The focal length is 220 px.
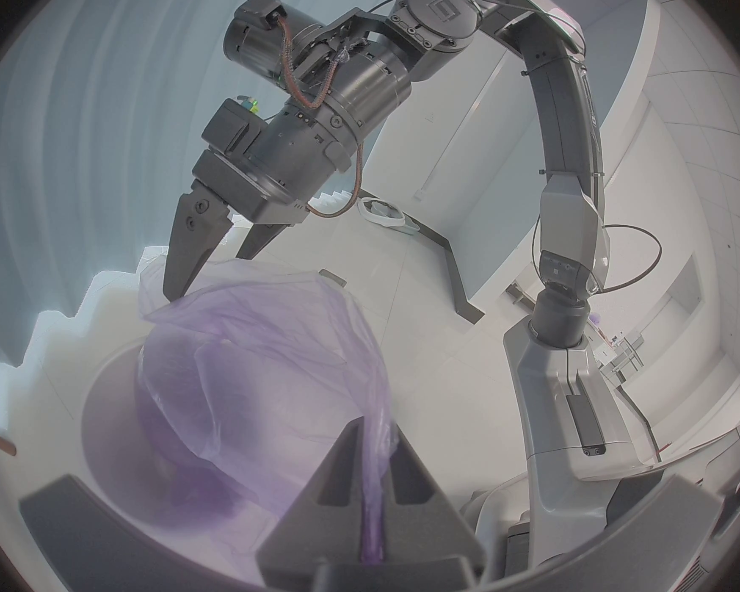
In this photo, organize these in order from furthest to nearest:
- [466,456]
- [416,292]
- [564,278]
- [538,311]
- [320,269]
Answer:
1. [416,292]
2. [320,269]
3. [466,456]
4. [538,311]
5. [564,278]

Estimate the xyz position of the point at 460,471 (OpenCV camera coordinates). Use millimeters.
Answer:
(261, 492, 487)

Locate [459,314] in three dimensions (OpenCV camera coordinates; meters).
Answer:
(0.502, 0.101, 1.172)

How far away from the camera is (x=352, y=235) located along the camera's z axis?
1290mm

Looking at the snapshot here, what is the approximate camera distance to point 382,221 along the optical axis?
163.4 centimetres

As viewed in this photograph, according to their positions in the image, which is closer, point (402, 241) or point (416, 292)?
point (416, 292)

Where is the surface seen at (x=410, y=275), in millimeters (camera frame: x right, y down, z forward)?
(233, -117, 1240)

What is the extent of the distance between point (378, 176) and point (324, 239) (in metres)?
1.180

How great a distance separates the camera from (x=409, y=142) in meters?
1.681

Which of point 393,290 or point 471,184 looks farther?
point 471,184

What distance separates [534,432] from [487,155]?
6.973 ft

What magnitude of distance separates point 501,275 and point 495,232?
1.191 ft

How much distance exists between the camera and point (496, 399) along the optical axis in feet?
2.556

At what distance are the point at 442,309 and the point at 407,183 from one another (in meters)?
1.336

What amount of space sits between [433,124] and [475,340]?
1.764 metres

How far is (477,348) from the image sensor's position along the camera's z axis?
1.003 meters

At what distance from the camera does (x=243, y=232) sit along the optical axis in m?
0.834

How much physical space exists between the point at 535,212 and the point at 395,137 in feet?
4.541

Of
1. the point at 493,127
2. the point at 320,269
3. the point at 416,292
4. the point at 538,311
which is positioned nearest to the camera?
the point at 538,311

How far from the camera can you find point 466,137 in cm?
154.8

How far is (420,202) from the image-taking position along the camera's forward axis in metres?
1.932

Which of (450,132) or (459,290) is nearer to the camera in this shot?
(459,290)

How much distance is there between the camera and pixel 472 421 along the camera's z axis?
645mm
